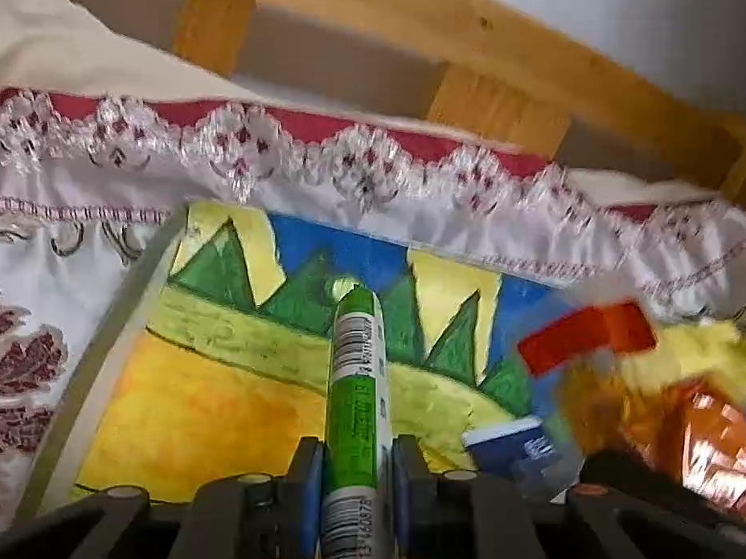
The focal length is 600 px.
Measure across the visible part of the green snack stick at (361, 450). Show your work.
Actual span: about 1.5 cm
Opposite edges: (325, 450), (389, 450)
Span in the image = 389 - 325 = 64 px
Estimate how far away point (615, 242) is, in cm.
37.9
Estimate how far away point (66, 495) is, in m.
0.192
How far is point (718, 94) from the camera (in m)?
0.507
